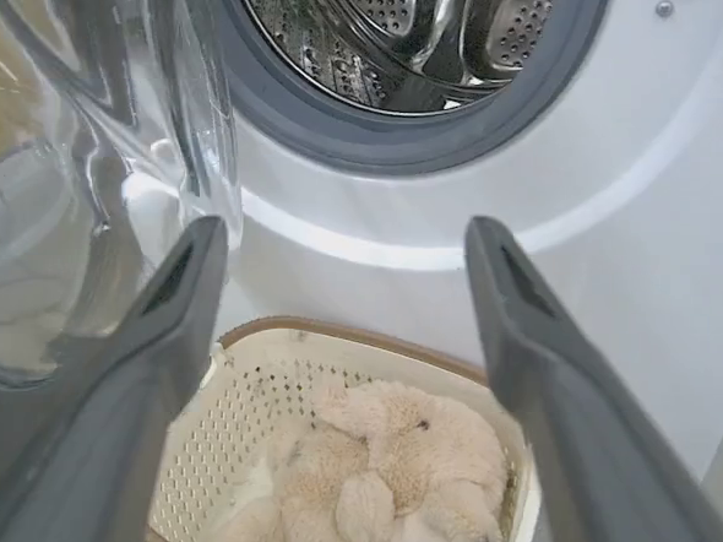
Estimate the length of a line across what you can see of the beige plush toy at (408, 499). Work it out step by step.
True span ~ 13.0 cm
Endpoints: (336, 512), (506, 482)
Apparent span = sqrt((506 - 336)**2 + (512 - 482)**2) = 173 px
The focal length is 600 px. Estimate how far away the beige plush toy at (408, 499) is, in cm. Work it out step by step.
Depth = focal length * true span / apparent span = 600 * 13.0 / 173 = 45.1 cm
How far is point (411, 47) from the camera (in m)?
0.830
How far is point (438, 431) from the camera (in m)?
0.473
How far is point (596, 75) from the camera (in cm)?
37.5
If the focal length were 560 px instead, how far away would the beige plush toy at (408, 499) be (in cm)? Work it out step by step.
Depth = focal length * true span / apparent span = 560 * 13.0 / 173 = 42.1 cm
